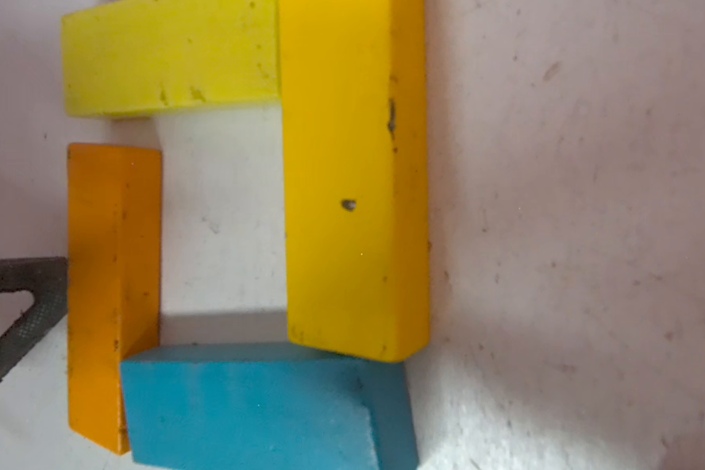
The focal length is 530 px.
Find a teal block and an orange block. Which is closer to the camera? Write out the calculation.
Teal block: at (274, 413), depth ≈ 13.0 cm
Orange block: at (115, 175), depth ≈ 15.5 cm
Comparison: 13.0 < 15.5
Answer: teal block
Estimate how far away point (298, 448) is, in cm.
12.8
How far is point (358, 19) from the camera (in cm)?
10.9
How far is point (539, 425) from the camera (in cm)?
11.3
